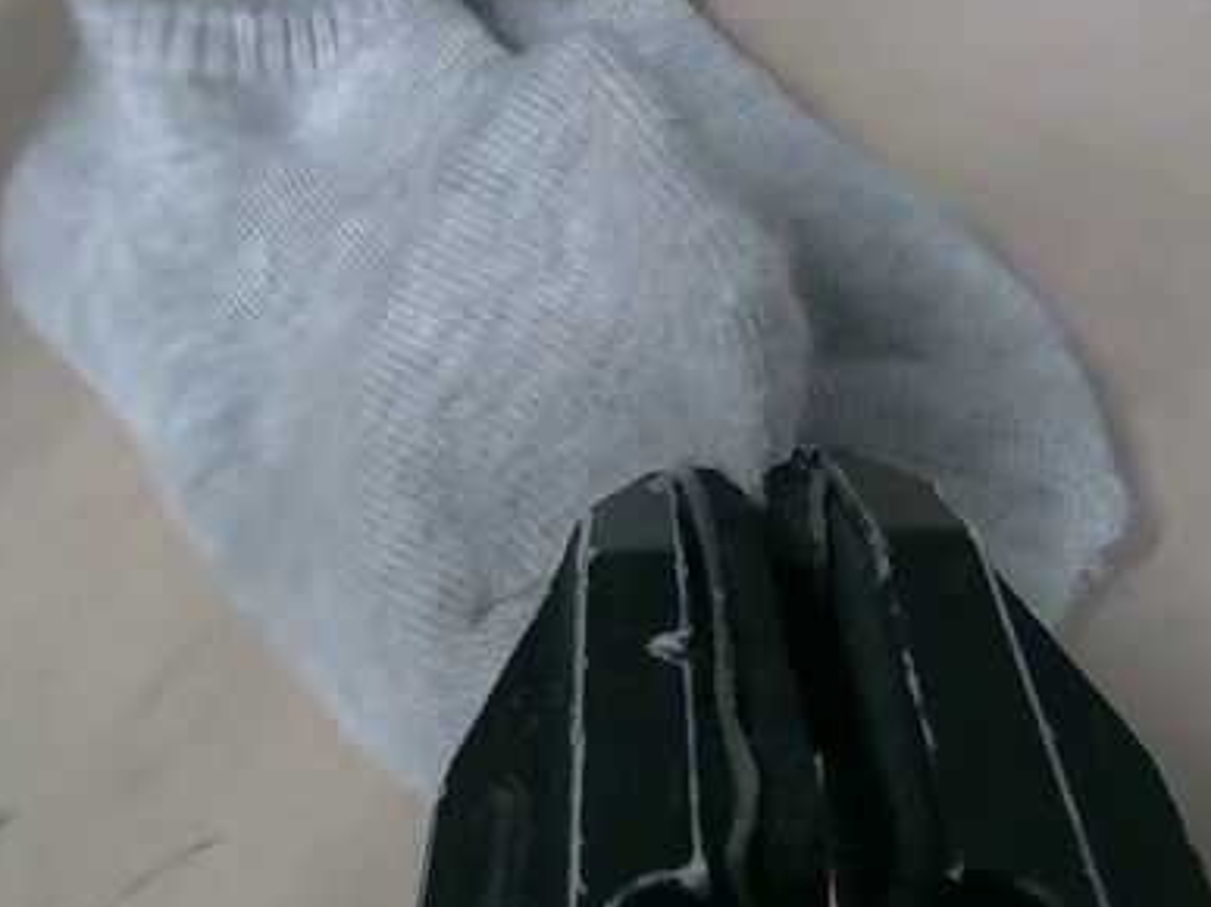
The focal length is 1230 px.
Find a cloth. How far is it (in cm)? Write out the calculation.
Position in the image: (420, 258)
Edge pixels: (123, 419), (933, 199)
Size in the image = √((933 − 123)² + (419 − 199)²) = 839 px
True size ≈ 11.3 cm
Depth = focal length × true size ÷ size in the image = 1230 × 11.3 ÷ 839 = 16.6 cm
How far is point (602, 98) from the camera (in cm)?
16.3
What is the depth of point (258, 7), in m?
0.19
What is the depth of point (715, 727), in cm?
6.3
